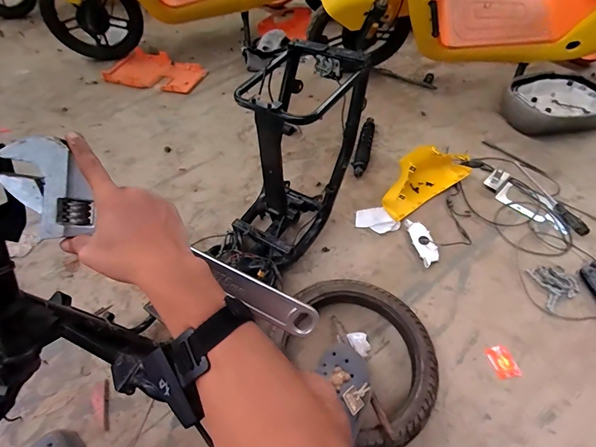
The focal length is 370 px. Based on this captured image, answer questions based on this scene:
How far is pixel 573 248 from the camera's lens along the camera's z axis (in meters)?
1.012

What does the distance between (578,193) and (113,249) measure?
1302 mm

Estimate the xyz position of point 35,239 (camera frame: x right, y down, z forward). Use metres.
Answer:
(-0.727, 0.043, 1.013)

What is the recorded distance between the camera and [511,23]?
1.279m

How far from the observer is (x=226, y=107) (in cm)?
143.0

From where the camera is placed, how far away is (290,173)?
1.206 metres

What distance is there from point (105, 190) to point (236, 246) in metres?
0.642

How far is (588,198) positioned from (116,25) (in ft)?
5.872

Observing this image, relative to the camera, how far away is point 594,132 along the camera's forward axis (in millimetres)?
1296

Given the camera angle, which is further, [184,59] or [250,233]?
[184,59]

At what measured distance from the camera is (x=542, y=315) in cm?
90.4

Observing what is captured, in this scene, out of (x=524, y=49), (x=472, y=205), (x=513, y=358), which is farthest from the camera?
(x=524, y=49)

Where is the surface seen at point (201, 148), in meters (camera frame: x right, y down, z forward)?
(-0.323, -0.251, 1.231)

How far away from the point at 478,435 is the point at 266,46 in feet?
5.138

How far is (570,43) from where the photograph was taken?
4.118ft

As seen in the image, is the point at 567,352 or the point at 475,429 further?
the point at 567,352

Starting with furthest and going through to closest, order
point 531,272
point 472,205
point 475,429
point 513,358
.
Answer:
point 472,205 → point 531,272 → point 513,358 → point 475,429

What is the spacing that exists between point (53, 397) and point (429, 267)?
92.7 cm

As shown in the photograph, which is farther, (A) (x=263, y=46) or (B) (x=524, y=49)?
(A) (x=263, y=46)

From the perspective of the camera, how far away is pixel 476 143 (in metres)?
1.300

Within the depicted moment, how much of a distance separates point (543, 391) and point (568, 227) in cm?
48.6

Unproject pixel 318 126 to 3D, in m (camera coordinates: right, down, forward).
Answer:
(0.075, -0.349, 1.344)

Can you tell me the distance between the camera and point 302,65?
1.490 m
